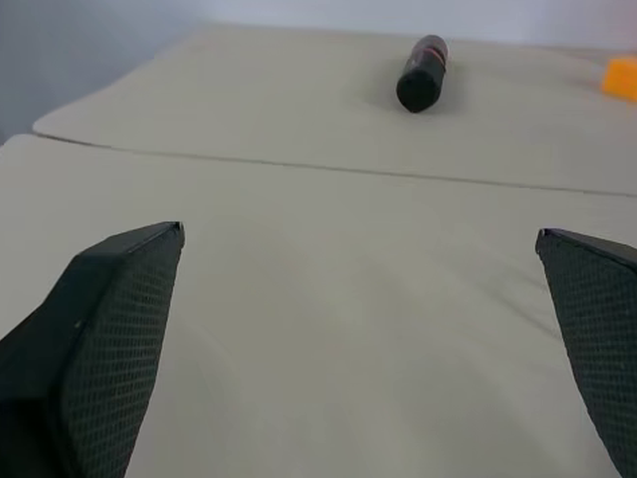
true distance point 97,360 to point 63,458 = 0.011 metres
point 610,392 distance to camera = 0.079 metres
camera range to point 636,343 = 0.072 metres
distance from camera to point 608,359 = 0.079 metres
